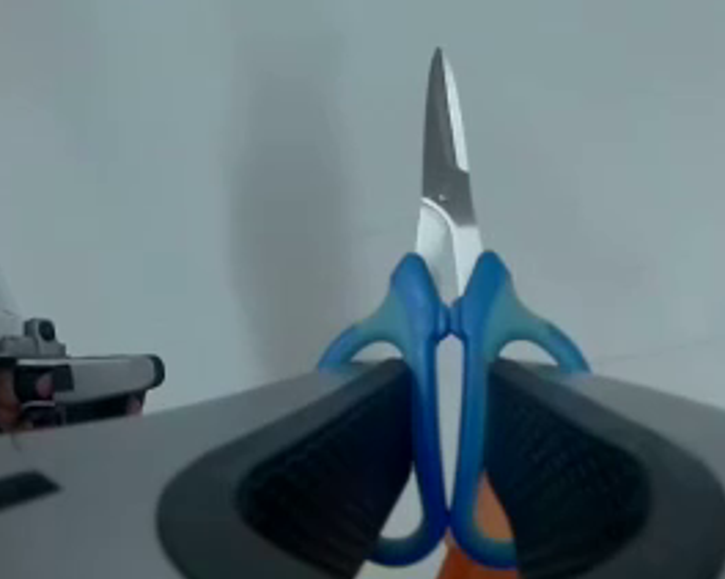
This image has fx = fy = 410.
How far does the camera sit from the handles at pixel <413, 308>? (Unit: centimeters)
Roughly 12 cm.
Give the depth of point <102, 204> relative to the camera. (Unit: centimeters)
I'd estimate 102 cm.
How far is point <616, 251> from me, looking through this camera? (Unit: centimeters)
That's 48 cm.
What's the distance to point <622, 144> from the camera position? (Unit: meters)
Maybe 0.41 m.
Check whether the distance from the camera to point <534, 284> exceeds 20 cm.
yes
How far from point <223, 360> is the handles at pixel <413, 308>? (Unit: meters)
Estimated: 1.03 m.
